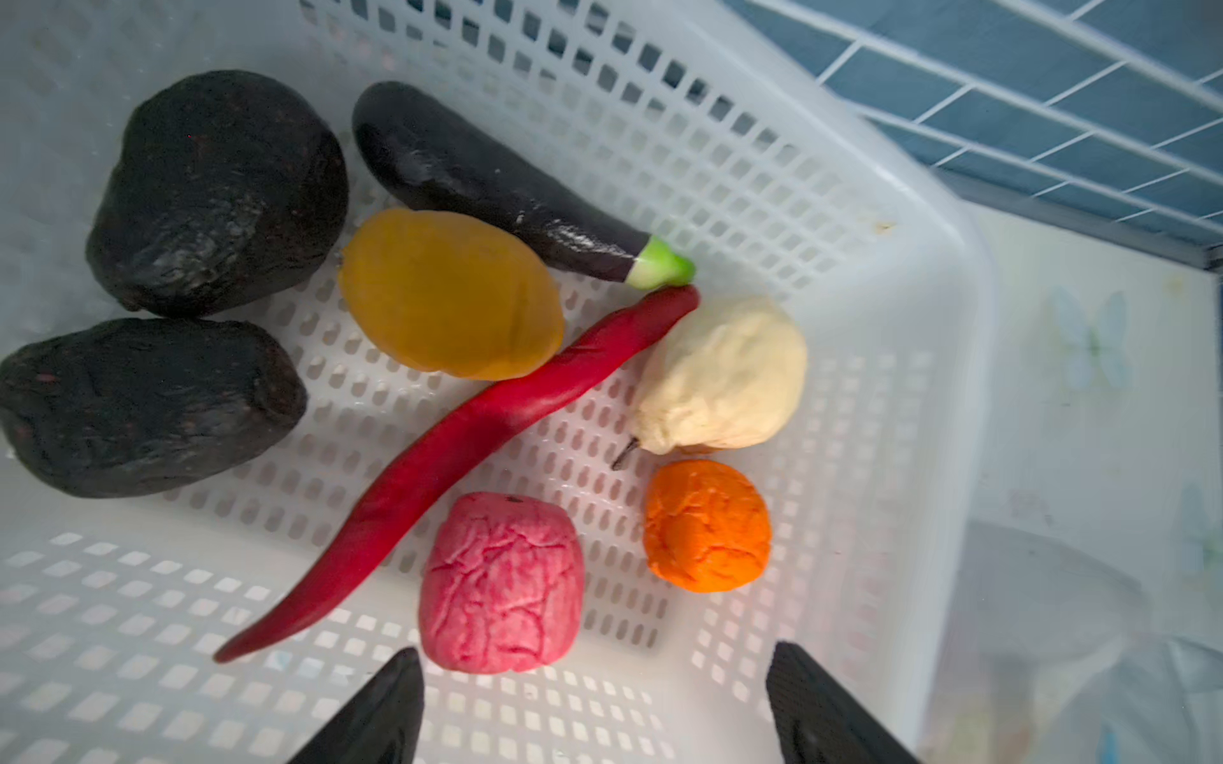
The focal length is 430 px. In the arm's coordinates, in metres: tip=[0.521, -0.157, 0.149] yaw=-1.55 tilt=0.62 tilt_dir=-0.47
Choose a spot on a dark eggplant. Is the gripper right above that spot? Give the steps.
Dark eggplant: at (443, 168)
Spot straight below the gripper: (533, 581)
Error right in the image ≈ -0.034 m
Error up in the image ≈ 0.152 m
Image right, in the arm's axes = (cos(yaw), sin(yaw)) = (cos(-1.55), sin(-1.55)) = (0.021, -1.000)
Image up, in the arm's axes = (-sin(yaw), cos(yaw)) = (1.000, 0.021)
Move = error right × image right + error up × image up = -0.034 × (0.021, -1.000) + 0.152 × (1.000, 0.021) = (0.151, 0.037) m
Goal = tip + move = (0.521, -0.157) + (0.151, 0.037) = (0.672, -0.120) m
Length of the move = √(0.151² + 0.037²) = 0.155 m
Lined up (within 0.02 m)? 0.155 ≥ 0.02, so no
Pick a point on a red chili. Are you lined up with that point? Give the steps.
Red chili: at (511, 404)
Spot straight below the gripper: (533, 581)
Error right in the image ≈ -0.003 m
Error up in the image ≈ 0.064 m
Image right, in the arm's axes = (cos(yaw), sin(yaw)) = (cos(-1.55), sin(-1.55)) = (0.021, -1.000)
Image up, in the arm's axes = (-sin(yaw), cos(yaw)) = (1.000, 0.021)
Move = error right × image right + error up × image up = -0.003 × (0.021, -1.000) + 0.064 × (1.000, 0.021) = (0.064, 0.004) m
Goal = tip + move = (0.521, -0.157) + (0.064, 0.004) = (0.585, -0.153) m
Length of the move = √(0.064² + 0.004²) = 0.064 m
Lined up (within 0.02 m)? 0.064 ≥ 0.02, so no
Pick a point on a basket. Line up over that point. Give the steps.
Basket: at (643, 97)
Spot straight below the gripper: (533, 581)
Error right in the image ≈ 0.040 m
Error up in the image ≈ 0.174 m
Image right, in the arm's axes = (cos(yaw), sin(yaw)) = (cos(-1.55), sin(-1.55)) = (0.021, -1.000)
Image up, in the arm's axes = (-sin(yaw), cos(yaw)) = (1.000, 0.021)
Move = error right × image right + error up × image up = 0.040 × (0.021, -1.000) + 0.174 × (1.000, 0.021) = (0.175, -0.036) m
Goal = tip + move = (0.521, -0.157) + (0.175, -0.036) = (0.696, -0.193) m
Length of the move = √(0.175² + (-0.036)²) = 0.179 m
Already lined up (within 0.02 m)? 0.179 ≥ 0.02, so no
